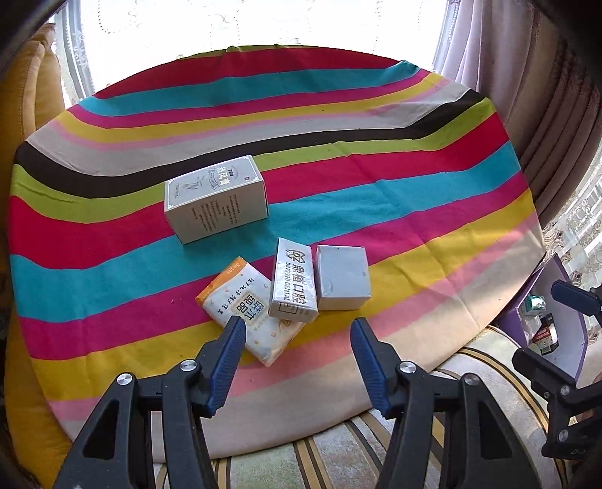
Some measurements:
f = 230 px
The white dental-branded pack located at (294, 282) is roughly 3.0 centimeters across.
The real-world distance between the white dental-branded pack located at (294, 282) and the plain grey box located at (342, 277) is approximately 3.9 centimeters.
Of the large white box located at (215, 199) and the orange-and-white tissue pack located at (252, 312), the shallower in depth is the orange-and-white tissue pack.
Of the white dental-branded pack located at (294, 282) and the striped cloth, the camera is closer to the white dental-branded pack.
